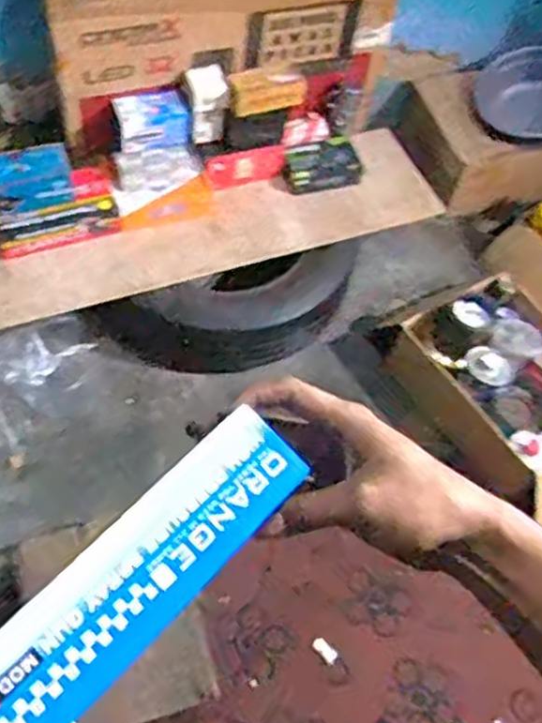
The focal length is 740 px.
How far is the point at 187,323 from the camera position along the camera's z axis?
165.6 cm

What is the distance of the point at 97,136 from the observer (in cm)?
153.3

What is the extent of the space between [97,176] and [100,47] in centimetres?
26.8

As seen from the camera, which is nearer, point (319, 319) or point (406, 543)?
point (406, 543)

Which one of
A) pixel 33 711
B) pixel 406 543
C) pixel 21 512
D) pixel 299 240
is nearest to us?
pixel 33 711

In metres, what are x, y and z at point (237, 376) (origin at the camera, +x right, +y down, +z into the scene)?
(-0.078, 0.033, 1.725)

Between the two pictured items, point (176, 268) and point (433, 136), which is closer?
point (176, 268)

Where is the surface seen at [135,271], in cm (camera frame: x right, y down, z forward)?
(-29.8, -19.8, 160.1)

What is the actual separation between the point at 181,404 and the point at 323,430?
1.287 meters

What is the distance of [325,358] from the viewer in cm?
179.2

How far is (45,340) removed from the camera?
64.11 inches

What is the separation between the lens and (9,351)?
1.620 meters

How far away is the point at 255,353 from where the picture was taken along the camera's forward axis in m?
1.709

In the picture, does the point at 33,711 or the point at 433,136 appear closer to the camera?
the point at 33,711

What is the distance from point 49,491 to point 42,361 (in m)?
0.294

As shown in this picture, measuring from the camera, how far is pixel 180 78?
4.977 feet

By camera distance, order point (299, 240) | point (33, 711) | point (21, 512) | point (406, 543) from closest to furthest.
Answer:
point (33, 711) → point (406, 543) → point (21, 512) → point (299, 240)

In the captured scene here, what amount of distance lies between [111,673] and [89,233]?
131.3 cm

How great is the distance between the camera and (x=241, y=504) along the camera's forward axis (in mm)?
386

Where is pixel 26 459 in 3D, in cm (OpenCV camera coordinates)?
(-50.1, 20.1, 151.2)

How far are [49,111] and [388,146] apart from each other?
797 millimetres

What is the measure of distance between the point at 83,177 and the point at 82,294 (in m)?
0.256

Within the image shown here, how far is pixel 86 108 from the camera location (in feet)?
4.906
